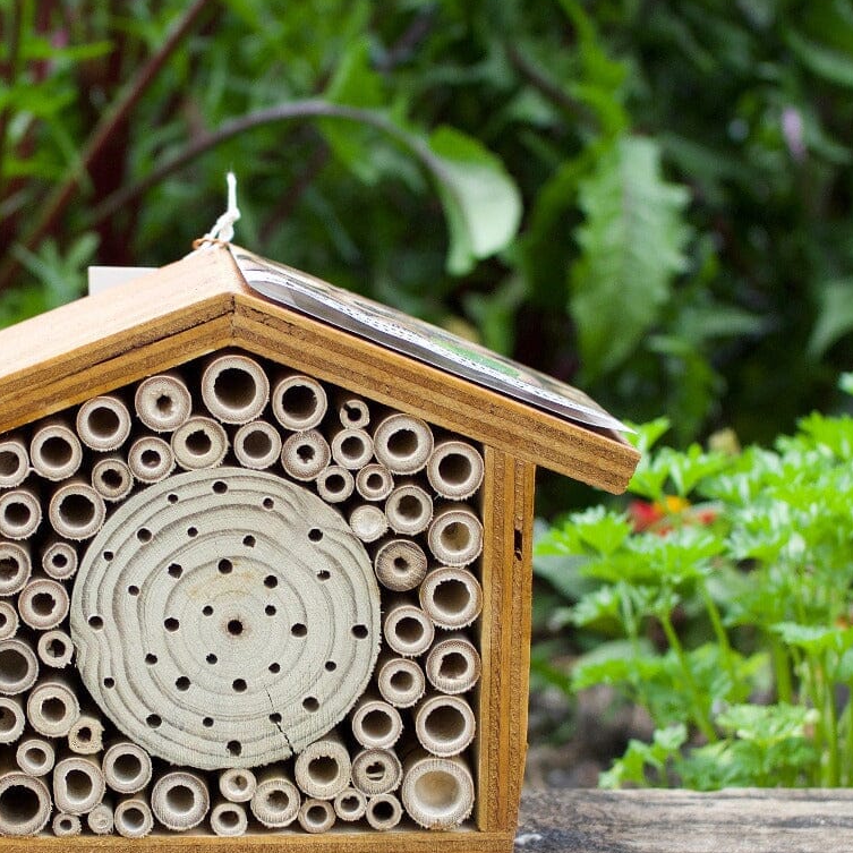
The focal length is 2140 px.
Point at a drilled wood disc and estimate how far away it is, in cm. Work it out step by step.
Pixel: (224, 617)
Edge pixels: (73, 631), (376, 607)
Apparent size = sqrt((376 - 73)^2 + (631 - 607)^2) = 304 px
Real size ≈ 7.2 cm
Distance = focal length * real size / apparent size = 2140 * 7.2 / 304 = 50.7 cm
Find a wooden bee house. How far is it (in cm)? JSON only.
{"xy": [230, 579], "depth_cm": 50.1}
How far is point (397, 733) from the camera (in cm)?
50.5
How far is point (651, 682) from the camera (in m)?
0.682
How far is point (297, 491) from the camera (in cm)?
49.8
